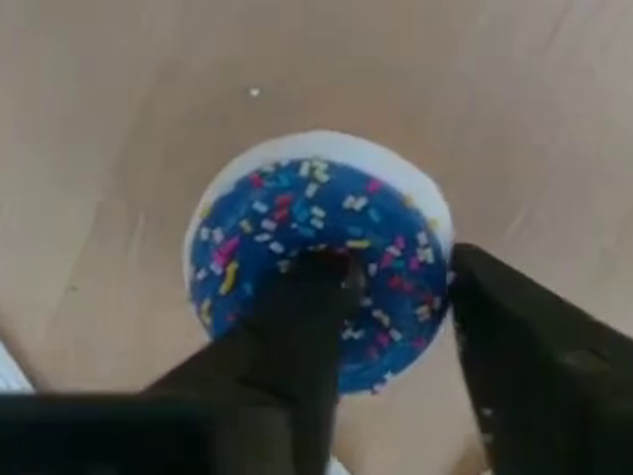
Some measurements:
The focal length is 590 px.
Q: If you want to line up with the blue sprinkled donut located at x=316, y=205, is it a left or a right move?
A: Left.
